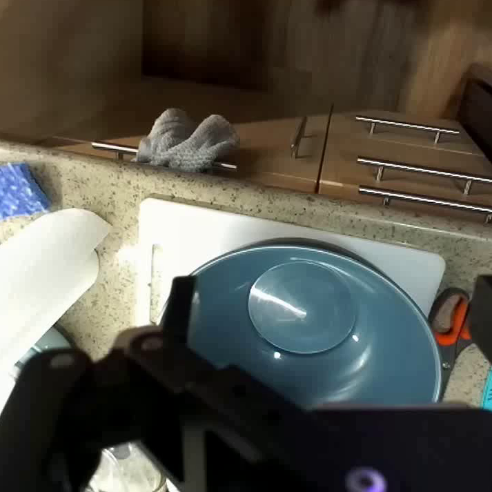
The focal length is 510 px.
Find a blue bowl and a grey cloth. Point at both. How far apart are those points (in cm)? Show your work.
Blue bowl: at (303, 318), depth ≈ 63.6 cm
Grey cloth: at (183, 145), depth ≈ 66.6 cm
Difference in the image plane ≈ 27.1 cm
Depth difference = 66.6 − 63.6 = 3.0 cm
Total distance = √(difference in the image plane² + depth difference²) = √(27.1² + 3.0²) = 27.3 cm
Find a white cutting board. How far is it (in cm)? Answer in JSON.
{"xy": [189, 234], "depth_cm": 62.3}
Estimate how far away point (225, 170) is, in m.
0.676
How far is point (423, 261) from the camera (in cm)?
57.7
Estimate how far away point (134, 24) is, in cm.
121.4
